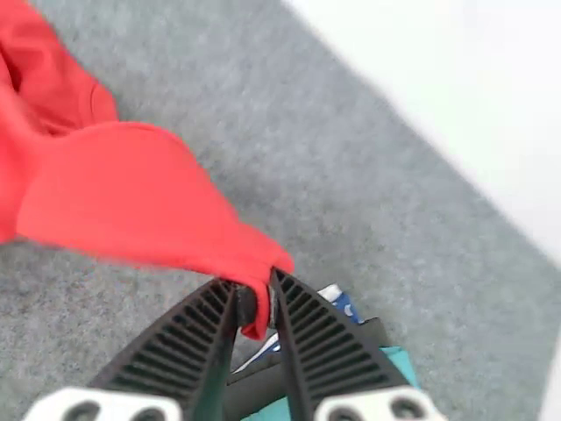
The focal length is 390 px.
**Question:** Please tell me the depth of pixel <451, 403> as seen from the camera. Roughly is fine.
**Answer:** 432 mm

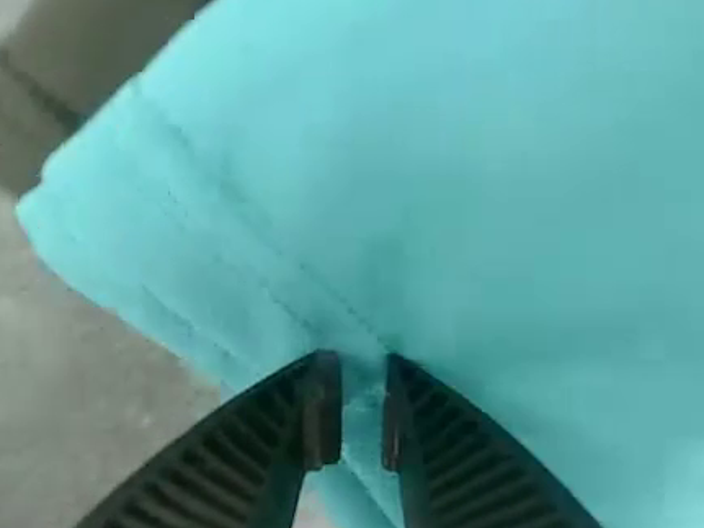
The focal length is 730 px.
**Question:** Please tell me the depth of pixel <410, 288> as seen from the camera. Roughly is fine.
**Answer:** 118 mm

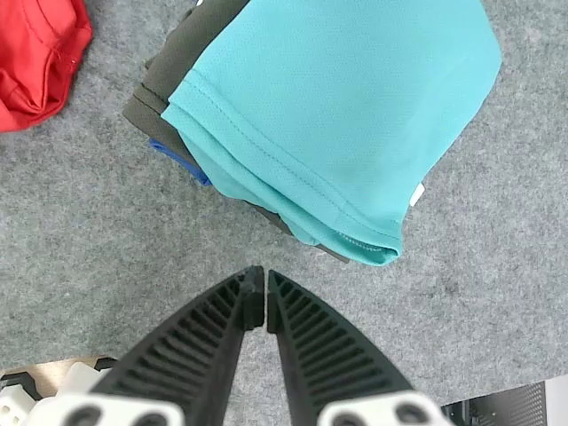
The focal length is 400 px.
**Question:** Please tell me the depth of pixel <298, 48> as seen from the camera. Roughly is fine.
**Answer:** 190 mm

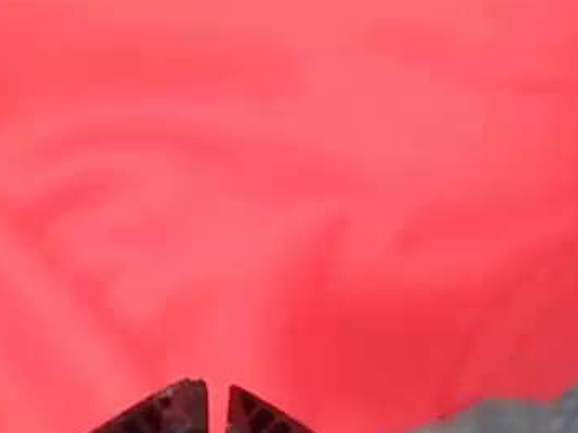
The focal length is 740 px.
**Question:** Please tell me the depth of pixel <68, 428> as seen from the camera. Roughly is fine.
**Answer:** 183 mm

